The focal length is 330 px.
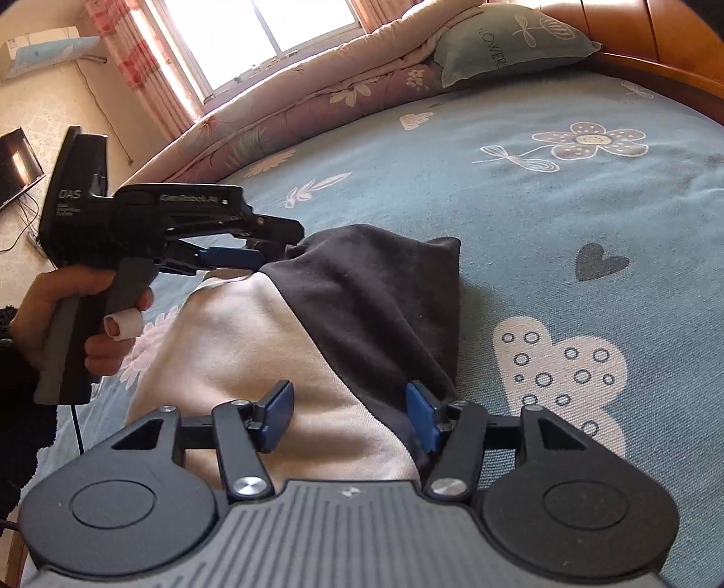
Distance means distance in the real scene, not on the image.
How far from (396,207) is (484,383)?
0.737 feet

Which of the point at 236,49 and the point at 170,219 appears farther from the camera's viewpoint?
the point at 236,49

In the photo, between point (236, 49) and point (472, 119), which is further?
point (236, 49)

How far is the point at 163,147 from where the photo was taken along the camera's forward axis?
7.537 feet

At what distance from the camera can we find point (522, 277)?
7.76 inches

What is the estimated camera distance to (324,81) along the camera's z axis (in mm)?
785

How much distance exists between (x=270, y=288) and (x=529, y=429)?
0.188 meters

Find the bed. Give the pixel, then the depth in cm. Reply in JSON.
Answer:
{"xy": [565, 217], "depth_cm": 21.8}

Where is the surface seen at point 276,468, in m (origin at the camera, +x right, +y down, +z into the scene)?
(-0.032, 0.069, 0.128)

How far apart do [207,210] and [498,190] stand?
0.255 m

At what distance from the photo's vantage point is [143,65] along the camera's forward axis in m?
1.726

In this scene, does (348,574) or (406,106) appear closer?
(348,574)

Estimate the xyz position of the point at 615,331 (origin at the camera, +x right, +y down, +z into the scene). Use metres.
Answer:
(0.143, 0.014, 0.140)

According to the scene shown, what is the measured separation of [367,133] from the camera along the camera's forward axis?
2.081 ft

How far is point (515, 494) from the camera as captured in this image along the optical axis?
5.0 cm

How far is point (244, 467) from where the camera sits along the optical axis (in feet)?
0.208

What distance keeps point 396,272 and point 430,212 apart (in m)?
0.124

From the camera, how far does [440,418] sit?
0.312 feet
